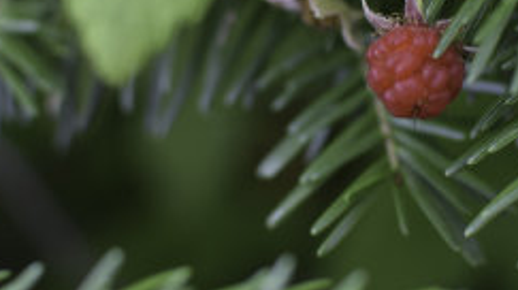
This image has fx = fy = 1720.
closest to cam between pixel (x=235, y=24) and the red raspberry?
In the depth comparison of pixel (x=235, y=24) and the red raspberry, the closer one is the red raspberry.
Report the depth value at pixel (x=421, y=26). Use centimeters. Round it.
From where the picture was taken, pixel (x=421, y=26) is about 24 cm away.
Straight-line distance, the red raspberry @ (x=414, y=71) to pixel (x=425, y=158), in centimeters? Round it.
The vector from the red raspberry @ (x=414, y=71) to pixel (x=425, y=158) has a length of 2 cm.
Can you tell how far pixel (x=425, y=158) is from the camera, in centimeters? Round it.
Pixel (x=425, y=158) sits 25 cm from the camera.
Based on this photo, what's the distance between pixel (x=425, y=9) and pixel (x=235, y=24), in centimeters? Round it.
As the crow flies, pixel (x=425, y=9) to pixel (x=235, y=24) is 5 cm.
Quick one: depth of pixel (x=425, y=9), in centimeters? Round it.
In this image, the depth of pixel (x=425, y=9) is roughly 24 cm.
